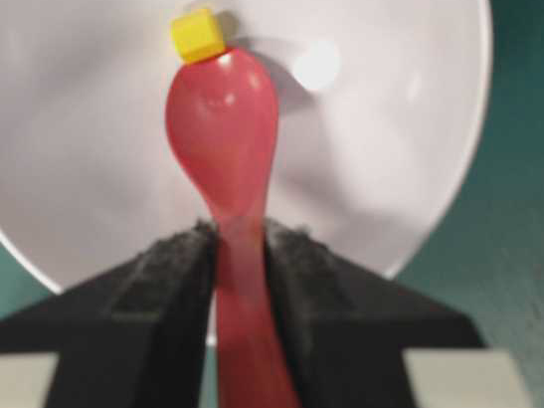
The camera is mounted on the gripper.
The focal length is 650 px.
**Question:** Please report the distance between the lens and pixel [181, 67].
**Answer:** It's about 20.6 cm away.

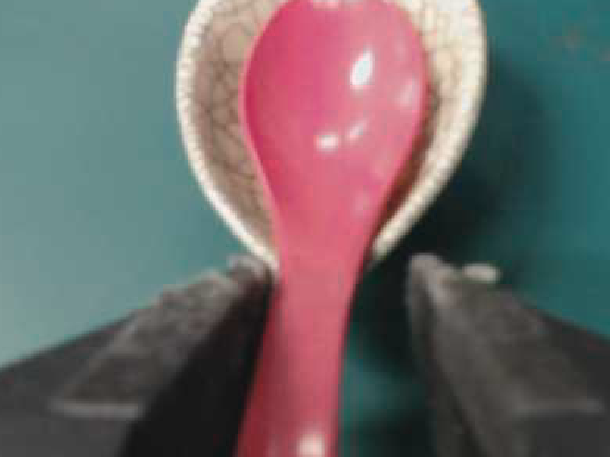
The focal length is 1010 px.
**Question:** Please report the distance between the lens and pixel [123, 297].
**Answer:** It's about 20.6 cm away.

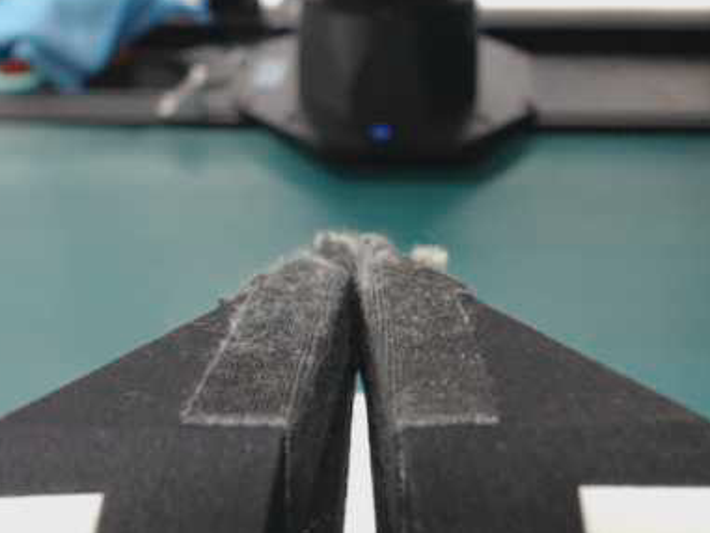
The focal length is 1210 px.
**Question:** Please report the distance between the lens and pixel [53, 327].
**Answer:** It's about 63.3 cm away.

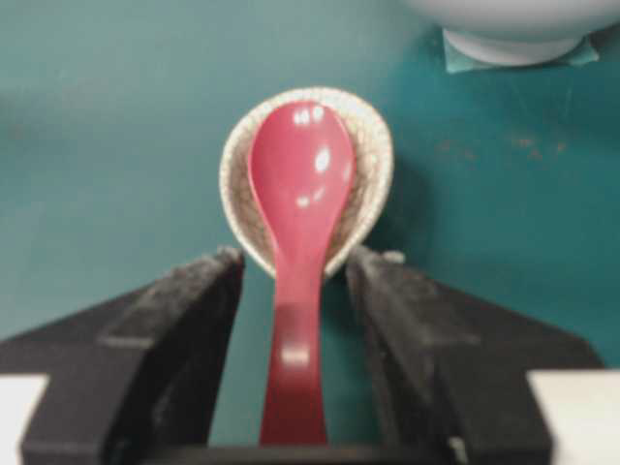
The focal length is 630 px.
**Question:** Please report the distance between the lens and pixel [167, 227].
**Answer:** It's about 24.6 cm away.

